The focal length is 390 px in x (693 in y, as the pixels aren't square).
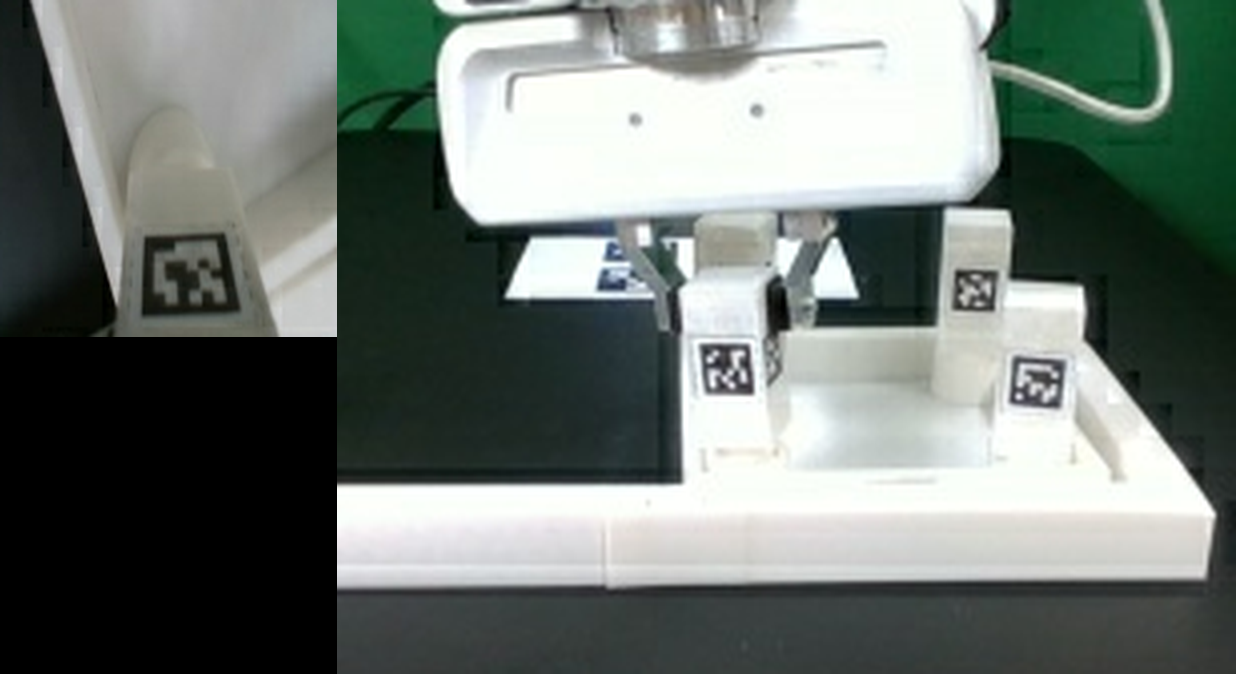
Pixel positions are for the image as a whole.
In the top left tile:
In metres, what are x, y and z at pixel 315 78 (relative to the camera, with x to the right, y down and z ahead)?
(0.057, -0.020, 0.154)

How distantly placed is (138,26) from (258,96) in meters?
0.049

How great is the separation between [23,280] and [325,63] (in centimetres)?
12.8

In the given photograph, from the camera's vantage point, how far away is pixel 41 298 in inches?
6.30

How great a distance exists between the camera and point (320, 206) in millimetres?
144

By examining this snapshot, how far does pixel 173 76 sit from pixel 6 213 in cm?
7.0

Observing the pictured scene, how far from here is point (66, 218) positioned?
0.154 m

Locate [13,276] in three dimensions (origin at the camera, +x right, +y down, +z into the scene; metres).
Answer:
(-0.061, 0.024, 0.156)

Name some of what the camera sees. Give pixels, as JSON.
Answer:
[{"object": "tagged leg", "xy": [190, 263]}]

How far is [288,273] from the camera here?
14.0 centimetres

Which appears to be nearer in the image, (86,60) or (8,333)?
(86,60)

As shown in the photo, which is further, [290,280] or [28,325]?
[28,325]

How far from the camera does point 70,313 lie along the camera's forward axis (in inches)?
6.42

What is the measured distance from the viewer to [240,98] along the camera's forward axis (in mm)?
152

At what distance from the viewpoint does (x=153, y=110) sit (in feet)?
0.487

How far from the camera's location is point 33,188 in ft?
0.493

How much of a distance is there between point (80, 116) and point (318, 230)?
0.084 meters
